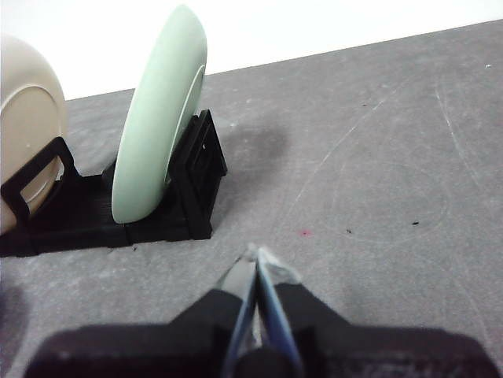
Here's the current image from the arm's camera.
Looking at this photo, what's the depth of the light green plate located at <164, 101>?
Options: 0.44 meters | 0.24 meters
0.24 meters
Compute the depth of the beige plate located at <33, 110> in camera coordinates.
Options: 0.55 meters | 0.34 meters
0.34 meters
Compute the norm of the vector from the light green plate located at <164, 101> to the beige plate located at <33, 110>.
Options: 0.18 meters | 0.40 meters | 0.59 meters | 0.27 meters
0.18 meters
